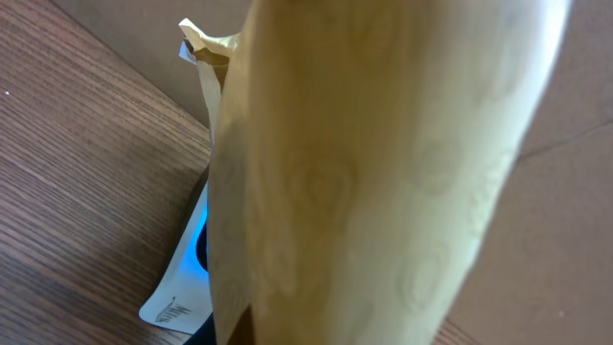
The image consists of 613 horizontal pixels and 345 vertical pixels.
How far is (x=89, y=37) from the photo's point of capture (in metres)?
0.26

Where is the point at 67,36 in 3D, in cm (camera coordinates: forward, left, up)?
(24.8, 19.1, 10.8)

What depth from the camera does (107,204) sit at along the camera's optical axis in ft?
0.69

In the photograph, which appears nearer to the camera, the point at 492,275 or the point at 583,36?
the point at 583,36

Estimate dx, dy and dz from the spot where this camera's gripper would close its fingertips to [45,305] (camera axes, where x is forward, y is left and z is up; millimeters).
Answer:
(78, 144, -40)

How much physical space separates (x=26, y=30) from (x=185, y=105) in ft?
0.40

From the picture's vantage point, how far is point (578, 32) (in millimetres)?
161

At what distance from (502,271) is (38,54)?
1.421 ft

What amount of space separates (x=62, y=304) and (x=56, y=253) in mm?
30

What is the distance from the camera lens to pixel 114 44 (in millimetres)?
268

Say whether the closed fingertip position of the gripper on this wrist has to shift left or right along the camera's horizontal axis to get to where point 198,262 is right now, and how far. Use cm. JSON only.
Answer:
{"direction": "left", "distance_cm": 5.7}

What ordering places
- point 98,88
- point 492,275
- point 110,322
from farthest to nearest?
1. point 492,275
2. point 98,88
3. point 110,322

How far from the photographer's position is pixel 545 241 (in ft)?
0.84

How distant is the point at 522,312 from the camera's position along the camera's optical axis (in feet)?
1.06

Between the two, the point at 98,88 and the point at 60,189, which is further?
the point at 98,88

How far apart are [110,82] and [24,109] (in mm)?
62

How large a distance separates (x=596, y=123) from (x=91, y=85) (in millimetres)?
350

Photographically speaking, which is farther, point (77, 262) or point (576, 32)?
point (77, 262)

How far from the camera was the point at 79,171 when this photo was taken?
0.21 m

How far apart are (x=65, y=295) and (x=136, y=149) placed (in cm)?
10.8

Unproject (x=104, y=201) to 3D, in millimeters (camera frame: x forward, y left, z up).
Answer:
(212, 137, -21)

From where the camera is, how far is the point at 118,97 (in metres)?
0.25

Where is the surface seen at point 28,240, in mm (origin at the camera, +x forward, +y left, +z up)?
(180, 161, -40)

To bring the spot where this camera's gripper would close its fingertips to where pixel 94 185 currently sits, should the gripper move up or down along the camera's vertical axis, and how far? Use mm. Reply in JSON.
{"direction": "up", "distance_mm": 25}

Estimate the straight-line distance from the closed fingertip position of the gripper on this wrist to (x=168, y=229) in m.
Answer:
0.17

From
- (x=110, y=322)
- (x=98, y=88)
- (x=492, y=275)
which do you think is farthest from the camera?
(x=492, y=275)

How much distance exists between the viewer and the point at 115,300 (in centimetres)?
19.1
